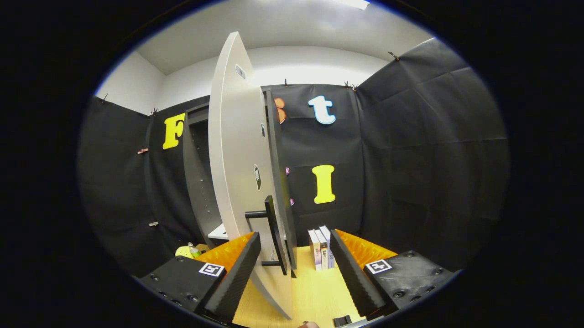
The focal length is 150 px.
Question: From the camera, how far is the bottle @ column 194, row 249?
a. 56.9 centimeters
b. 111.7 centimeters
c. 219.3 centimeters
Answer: a.

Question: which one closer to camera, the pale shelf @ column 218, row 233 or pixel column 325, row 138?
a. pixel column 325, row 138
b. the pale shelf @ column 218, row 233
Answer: b.

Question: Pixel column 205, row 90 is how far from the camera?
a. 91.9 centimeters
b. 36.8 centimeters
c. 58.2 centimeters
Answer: a.

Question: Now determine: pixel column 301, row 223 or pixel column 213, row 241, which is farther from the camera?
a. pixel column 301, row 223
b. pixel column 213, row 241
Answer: a.

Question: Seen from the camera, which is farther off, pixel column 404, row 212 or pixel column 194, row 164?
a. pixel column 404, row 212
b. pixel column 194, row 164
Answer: a.

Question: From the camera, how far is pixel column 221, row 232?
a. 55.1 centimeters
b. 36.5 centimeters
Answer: a.

